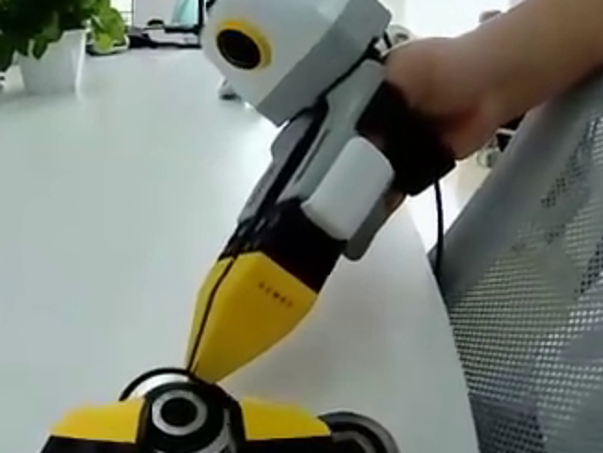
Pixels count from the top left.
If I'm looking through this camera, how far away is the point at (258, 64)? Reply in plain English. 0.167 metres or so.
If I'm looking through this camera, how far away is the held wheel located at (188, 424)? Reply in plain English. 0.118 metres or so.
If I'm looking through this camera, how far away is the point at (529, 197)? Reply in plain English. 0.234 metres or so.
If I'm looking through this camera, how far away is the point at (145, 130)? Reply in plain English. 0.449 metres or so.
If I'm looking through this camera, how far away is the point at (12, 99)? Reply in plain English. 0.590 metres or so.
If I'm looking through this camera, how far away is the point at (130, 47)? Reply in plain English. 1.564 metres or so.
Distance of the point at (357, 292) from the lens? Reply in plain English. I'd estimate 0.231 metres.
